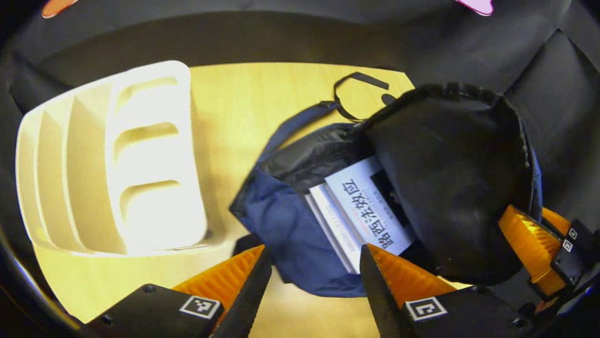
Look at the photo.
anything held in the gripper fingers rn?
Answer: Nothing, they look empty
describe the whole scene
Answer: A light wood-coloured table has a cream divided organizer on the left and an open navy and black bag on the right, with white books bearing Chinese characters inside it. Orange and black gripper fingers with square markers reach in from the bottom and right. Dark material surrounds the table.
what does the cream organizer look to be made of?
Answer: Plastic
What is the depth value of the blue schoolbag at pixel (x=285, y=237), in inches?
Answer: 11.1 inches
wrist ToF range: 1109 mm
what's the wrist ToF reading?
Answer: 1109 mm
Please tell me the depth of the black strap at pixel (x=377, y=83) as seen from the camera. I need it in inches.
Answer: 20.7 inches
